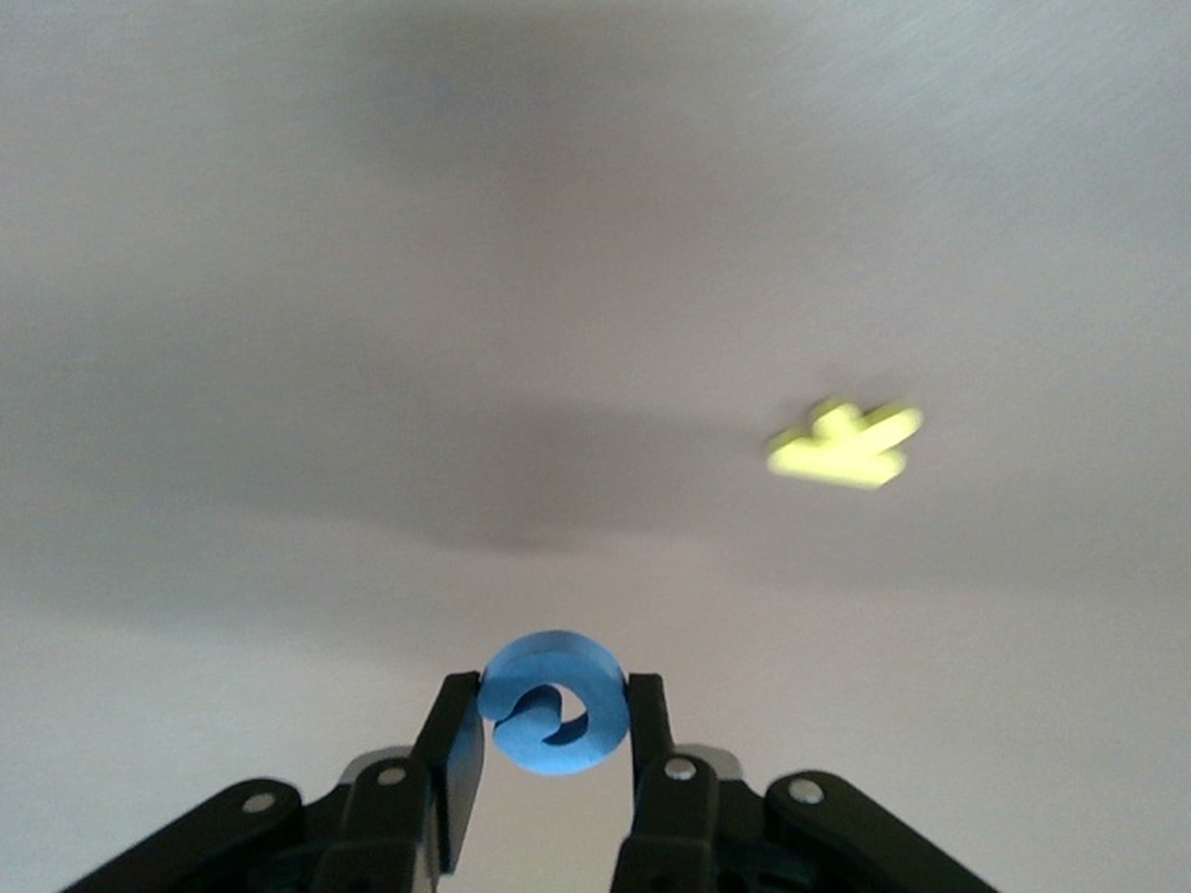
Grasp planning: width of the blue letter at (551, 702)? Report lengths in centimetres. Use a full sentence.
For the blue letter at (551, 702), the width is 2.9cm.

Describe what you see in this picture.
A black two-jaw gripper holds a blue, G-shaped piece above a plain pale grey surface, with a blurry yellow piece lying off to the right.

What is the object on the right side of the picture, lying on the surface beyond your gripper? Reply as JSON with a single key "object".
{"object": "yellow letter-like piece"}

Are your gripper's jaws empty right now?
No, they aren't.

